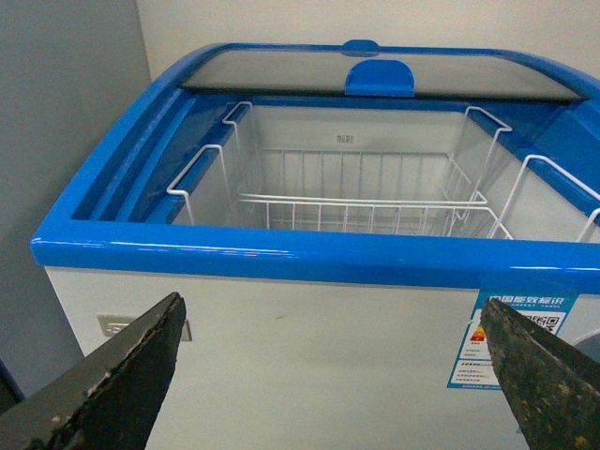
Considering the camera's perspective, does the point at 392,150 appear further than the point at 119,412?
Yes

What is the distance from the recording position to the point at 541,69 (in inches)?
20.57

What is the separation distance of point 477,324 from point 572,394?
0.676 feet

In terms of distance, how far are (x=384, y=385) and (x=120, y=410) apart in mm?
267

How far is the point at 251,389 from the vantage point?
31.2cm

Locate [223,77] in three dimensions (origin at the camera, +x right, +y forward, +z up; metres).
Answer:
(-0.096, 0.472, 0.194)

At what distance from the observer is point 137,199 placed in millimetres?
311

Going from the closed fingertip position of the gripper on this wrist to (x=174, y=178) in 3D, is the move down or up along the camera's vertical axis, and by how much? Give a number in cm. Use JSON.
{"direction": "up", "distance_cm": 7.4}

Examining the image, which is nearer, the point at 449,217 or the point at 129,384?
the point at 129,384

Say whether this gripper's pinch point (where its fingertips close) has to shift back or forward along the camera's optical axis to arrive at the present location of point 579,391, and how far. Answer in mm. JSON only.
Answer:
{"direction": "back", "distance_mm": 32}

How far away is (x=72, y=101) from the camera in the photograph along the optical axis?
0.521m

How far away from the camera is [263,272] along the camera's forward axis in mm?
244

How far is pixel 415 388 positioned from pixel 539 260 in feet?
0.457

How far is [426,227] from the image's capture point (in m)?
0.628

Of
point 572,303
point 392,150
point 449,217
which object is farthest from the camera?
point 392,150

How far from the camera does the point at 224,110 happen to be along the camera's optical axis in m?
0.584

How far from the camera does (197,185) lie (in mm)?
396

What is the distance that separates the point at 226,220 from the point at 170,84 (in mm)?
183

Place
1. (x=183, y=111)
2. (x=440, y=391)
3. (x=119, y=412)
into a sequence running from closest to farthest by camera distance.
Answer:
(x=119, y=412) < (x=440, y=391) < (x=183, y=111)

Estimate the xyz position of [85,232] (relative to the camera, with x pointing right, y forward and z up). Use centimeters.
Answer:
(-14.3, 24.8, -0.2)

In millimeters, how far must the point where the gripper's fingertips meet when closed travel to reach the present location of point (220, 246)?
152

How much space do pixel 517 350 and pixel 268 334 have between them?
0.211 meters

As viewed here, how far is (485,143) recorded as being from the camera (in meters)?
0.599

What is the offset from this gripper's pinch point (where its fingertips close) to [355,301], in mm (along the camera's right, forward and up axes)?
(29, 154, -27)

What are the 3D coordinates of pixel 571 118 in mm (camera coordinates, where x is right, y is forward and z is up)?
(315, 429, 129)

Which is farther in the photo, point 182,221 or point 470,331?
point 182,221

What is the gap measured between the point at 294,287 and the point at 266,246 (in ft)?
0.117
